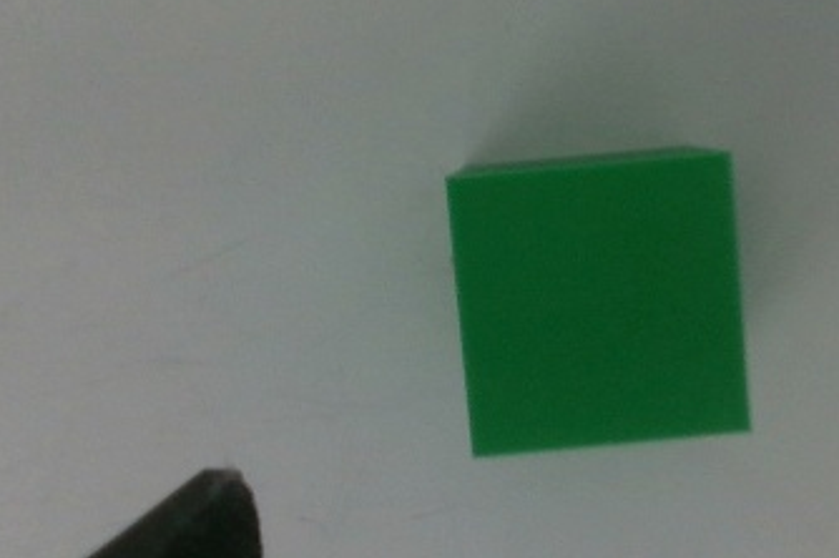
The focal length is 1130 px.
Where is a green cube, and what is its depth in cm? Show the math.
Location: (599, 305)
Opposite edges: (587, 157), (614, 443)
Span in pixels = sqrt((614 - 587)**2 + (443 - 157)**2) = 287 px
Physical span ~ 5.0 cm
Distance = focal length * physical span / span in pixels = 1130 * 5.0 / 287 = 19.7 cm
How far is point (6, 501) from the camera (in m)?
0.249
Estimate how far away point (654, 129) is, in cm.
24.4
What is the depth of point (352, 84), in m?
0.243
